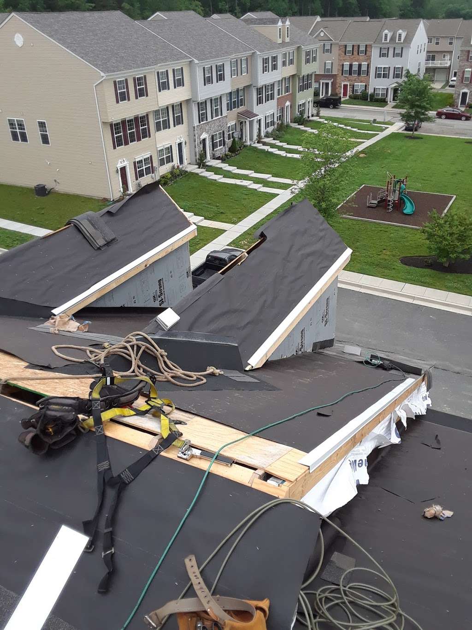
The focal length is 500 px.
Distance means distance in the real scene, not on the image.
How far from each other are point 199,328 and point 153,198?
6.71 m

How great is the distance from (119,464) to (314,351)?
882 centimetres

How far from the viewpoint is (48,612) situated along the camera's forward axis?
14.4 feet

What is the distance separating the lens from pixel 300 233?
45.1 feet

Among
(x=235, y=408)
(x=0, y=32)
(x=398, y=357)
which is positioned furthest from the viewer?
(x=0, y=32)

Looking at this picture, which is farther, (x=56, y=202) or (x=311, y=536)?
(x=56, y=202)

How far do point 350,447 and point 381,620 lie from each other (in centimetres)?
198

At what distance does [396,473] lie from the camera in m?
7.43

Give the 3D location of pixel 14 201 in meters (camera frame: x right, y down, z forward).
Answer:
(-16.27, -8.35, 36.94)

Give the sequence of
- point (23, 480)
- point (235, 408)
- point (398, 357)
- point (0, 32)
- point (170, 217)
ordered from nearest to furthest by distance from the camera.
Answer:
point (23, 480) < point (235, 408) < point (170, 217) < point (398, 357) < point (0, 32)

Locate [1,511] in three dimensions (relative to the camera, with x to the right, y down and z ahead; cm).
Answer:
(-244, 204, 522)

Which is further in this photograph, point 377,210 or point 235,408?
point 377,210

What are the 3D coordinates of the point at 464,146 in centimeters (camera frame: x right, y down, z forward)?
(2351, -1728, 5153)

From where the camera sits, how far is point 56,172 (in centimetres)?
3722

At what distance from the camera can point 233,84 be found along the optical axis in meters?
46.4

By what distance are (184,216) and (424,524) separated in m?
10.8

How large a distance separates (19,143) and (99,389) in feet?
124

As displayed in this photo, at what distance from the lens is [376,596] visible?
5.25 metres

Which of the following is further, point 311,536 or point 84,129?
point 84,129

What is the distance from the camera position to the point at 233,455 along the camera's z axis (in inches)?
214

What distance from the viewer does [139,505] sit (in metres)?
4.97

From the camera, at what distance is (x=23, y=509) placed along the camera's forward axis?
5195mm

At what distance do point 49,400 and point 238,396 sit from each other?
9.33 ft
